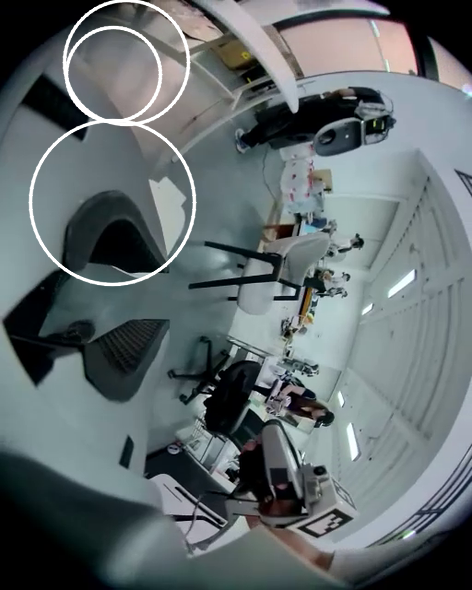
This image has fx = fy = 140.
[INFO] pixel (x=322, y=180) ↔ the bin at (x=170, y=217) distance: 3.29 m
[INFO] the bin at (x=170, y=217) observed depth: 0.39 m
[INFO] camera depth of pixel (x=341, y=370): 4.31 m
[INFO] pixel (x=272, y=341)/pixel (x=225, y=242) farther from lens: pixel (x=272, y=341)
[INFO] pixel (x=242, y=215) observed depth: 1.25 m
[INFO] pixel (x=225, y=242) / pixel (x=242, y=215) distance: 0.39 m
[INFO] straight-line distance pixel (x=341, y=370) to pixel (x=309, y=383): 1.41 m
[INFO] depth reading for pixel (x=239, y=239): 1.29 m
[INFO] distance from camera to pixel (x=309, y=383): 4.82 m
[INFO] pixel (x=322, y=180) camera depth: 2.04 m
